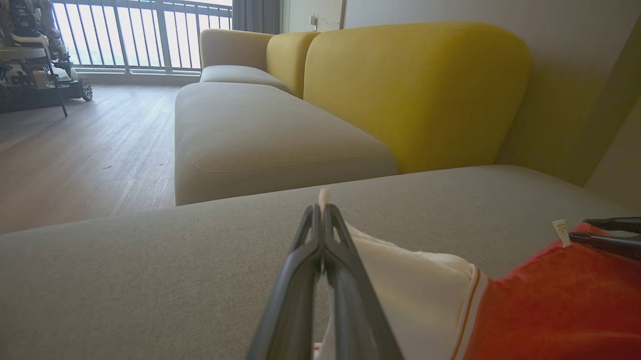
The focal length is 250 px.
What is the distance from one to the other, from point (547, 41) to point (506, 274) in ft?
2.429

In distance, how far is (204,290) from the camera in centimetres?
20.1

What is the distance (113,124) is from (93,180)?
0.868 meters

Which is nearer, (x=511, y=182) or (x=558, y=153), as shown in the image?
(x=511, y=182)

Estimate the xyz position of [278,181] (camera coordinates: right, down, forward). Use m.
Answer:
(-0.094, -0.022, 0.549)

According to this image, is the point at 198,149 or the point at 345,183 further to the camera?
the point at 198,149

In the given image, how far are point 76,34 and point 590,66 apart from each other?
14.207ft

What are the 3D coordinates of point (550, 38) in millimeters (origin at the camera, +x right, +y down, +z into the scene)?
(607, -405, 609)

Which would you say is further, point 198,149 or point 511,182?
point 198,149

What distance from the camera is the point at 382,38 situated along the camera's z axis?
81.8cm

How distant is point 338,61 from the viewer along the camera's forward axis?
1.081m

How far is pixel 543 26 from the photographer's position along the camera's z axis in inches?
24.38

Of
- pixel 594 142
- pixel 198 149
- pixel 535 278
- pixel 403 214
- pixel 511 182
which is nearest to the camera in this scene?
pixel 535 278

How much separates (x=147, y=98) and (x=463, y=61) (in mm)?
2823

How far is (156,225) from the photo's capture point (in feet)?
0.909

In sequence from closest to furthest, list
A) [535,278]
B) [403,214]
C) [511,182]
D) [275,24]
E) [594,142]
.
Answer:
[535,278] < [403,214] < [511,182] < [594,142] < [275,24]

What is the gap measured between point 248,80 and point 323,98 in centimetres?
69.5

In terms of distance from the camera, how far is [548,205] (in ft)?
1.288

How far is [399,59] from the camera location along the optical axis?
0.727 m

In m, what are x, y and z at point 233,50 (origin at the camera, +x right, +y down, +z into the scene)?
(-0.859, -1.390, 2.389)

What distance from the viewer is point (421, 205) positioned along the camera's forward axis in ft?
1.148

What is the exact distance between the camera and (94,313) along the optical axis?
0.176 m

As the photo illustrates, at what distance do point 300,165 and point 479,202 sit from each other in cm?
36.3
